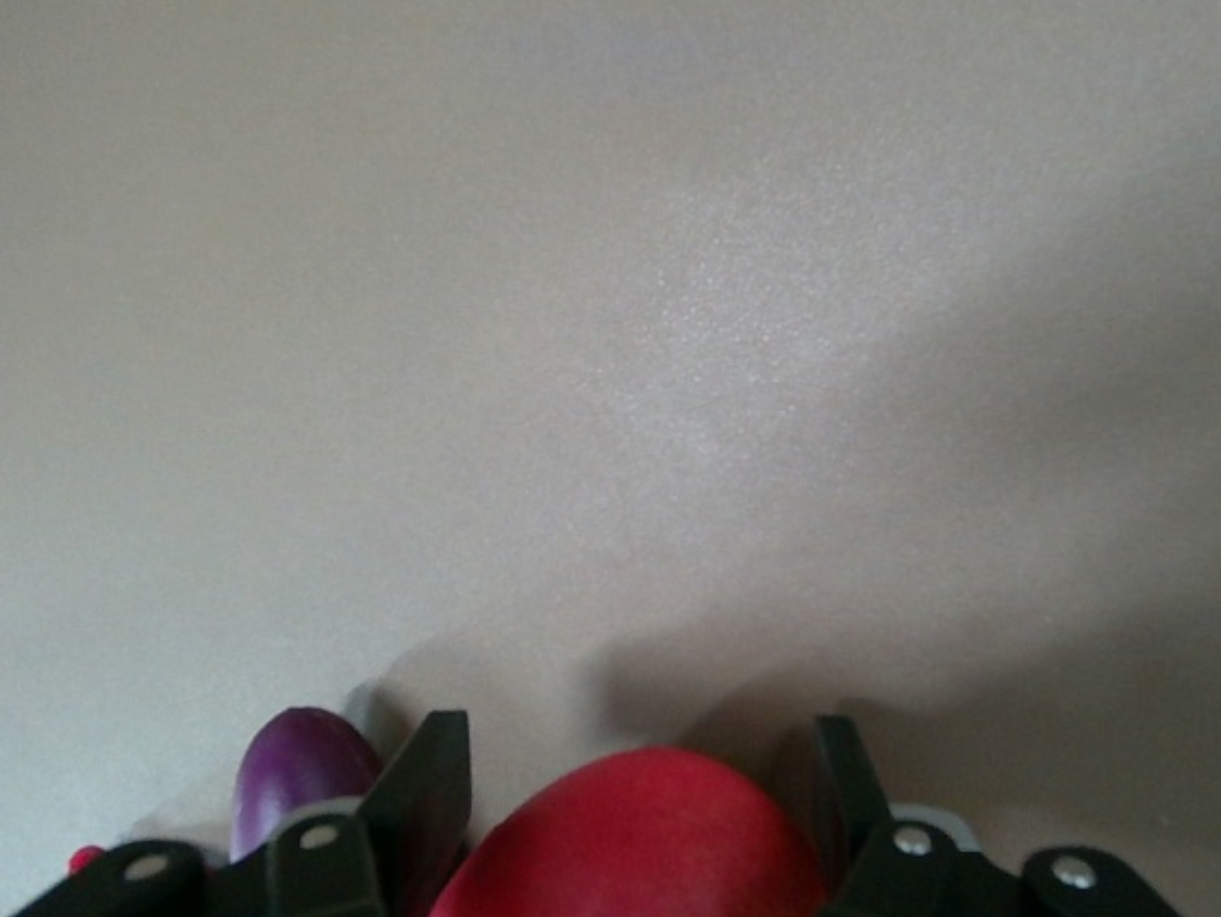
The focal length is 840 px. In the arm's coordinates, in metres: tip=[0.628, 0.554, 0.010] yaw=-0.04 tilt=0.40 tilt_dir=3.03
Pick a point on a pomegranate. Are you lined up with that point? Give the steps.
Pomegranate: at (618, 868)
Going straight down, the gripper lands at: (645, 752)
Gap right in the image ~ 0.011 m, ignoring height (the point only appears left of the landing spot because of the viewpoint)
Gap up in the image ~ -0.003 m
Image right, in the arm's axes = (cos(yaw), sin(yaw)) = (cos(-0.04), sin(-0.04)) = (0.999, -0.040)
Image up, in the arm's axes = (-sin(yaw), cos(yaw)) = (0.040, 0.999)
Move = gap right * image right + gap up * image up = 0.011 * (0.999, -0.040) + (-0.003) * (0.040, 0.999) = (0.011, -0.003) m
New position = tip + move = (0.628, 0.554) + (0.011, -0.003) = (0.639, 0.551) m
Distance to move = sqrt(0.011**2 + (-0.003)**2) = 0.011 m
Lined up (within 0.02 m)? 0.011 < 0.02, so yes
